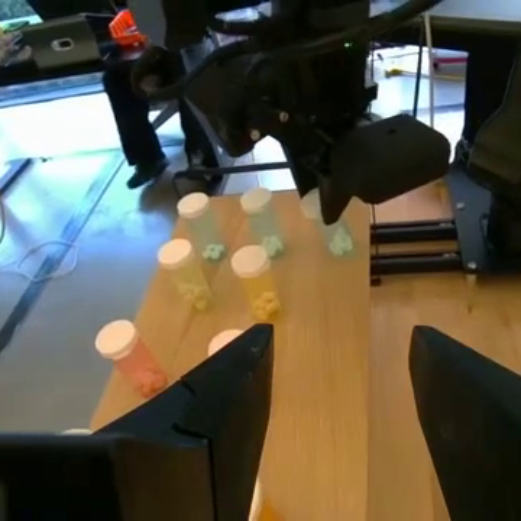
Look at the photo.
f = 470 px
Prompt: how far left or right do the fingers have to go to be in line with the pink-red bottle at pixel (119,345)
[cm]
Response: left: 12.9

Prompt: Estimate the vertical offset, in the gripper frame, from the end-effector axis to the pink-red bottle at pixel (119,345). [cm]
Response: down: 9.7

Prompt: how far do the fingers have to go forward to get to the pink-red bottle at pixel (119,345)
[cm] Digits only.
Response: 17.1

